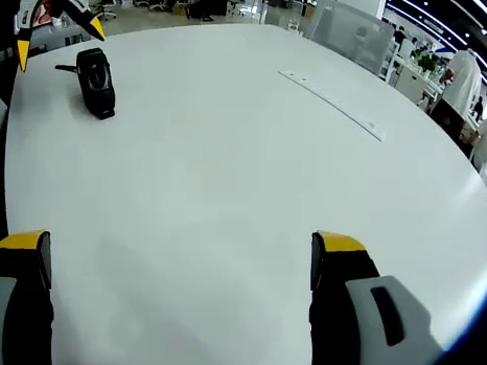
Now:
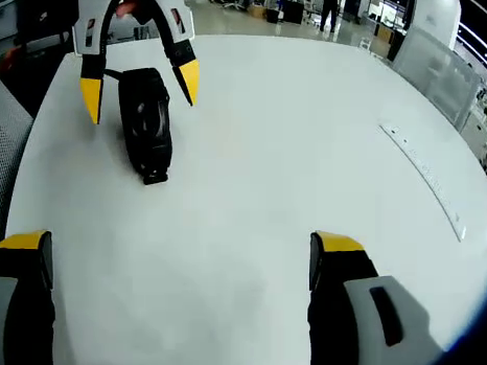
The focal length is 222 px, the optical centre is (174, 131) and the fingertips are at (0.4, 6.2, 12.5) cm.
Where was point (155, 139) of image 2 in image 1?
[103, 89]
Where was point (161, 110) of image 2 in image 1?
[106, 69]
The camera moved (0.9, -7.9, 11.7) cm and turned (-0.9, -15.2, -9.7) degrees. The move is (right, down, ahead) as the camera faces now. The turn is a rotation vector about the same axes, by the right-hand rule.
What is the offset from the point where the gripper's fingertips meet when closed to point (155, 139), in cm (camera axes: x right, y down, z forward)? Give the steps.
Same point in image 1: (103, 89)
Lens distortion: small
Corrected for the turn = (103, 89) rotated by (0.9, 15.2, 9.7) degrees = (172, 81)
Shift in y = 81 - 139 = -58 px
Pixels from centre = 81 - 131 = -50 px
Depth = (focal length * move down - pixels from centre * move ahead) / shift = (222 * (-7.9) - (-50) * 11.7) / (-58) = (-1753.8 - (-585)) / (-58) = -1168.8 / (-58) = 20.2 cm
Right of the camera = (x - centre x) * depth / focal length = (155 - 174) * 20.2 / 222 = -1.7 cm
Down from the camera = (y - centre y) * depth / focal length = (139 - 131) * 20.2 / 222 = 0.7 cm
Offset = (right, down, depth) - fingertips = (-1.7, 0.7, 20.2) - (0.4, 6.2, 12.5) = (-2.1, -5.5, 7.7) cm
Between the fingers? no
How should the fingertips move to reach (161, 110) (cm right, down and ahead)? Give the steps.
Same point in image 1: (106, 69)
Lens distortion: too large to triangulate
Depth ≈ 20.1 cm
Right of the camera = (x - centre x) * depth / focal length = (161 - 174) * 20.1 / 222 = -1.2 cm
Down from the camera = (y - centre y) * depth / focal length = (110 - 131) * 20.1 / 222 = -1.9 cm
Offset = (right, down, depth) - fingertips = (-1.2, -1.9, 20.1) - (0.4, 6.2, 12.5) = (-1.6, -8.1, 7.6) cm
Between the fingers? no
